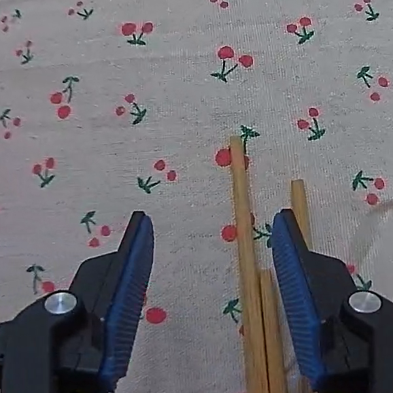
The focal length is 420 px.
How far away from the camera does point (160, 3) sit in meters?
0.162

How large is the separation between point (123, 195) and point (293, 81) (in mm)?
75

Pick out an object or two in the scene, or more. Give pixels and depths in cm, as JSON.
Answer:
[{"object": "loose chopsticks", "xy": [257, 338], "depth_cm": 13.3}]

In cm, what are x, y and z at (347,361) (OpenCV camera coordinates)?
(2.6, 3.0, 6.7)

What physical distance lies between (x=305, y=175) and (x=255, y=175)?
0.057ft

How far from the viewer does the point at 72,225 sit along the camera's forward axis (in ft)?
0.503

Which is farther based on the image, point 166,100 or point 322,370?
point 166,100

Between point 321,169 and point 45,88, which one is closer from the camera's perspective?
point 321,169

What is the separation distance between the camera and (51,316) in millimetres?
77

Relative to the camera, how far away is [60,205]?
0.156 m

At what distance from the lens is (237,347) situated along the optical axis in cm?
13.5

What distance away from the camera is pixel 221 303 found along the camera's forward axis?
5.47 inches

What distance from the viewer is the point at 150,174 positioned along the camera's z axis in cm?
15.1

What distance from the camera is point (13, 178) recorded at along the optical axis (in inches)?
6.38

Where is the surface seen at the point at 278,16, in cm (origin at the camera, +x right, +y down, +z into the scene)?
(3.2, -7.0, 15.1)

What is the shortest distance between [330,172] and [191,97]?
5.8cm
